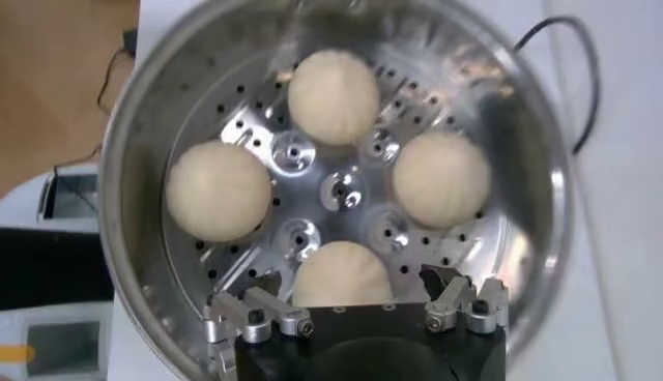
Q: Is the others near (333, 95) more than 3 cm in width?
A: yes
Q: In the actual world, the others near (333, 95) is how far from the steamer near (140, 119)? (Unit: centimeters) Roughly is fine. Just the number.
A: 13
Q: Can you tell how far the others near (333, 95) is from the camera? (Unit: centimeters) Roughly is fine. Just the number.
A: 26
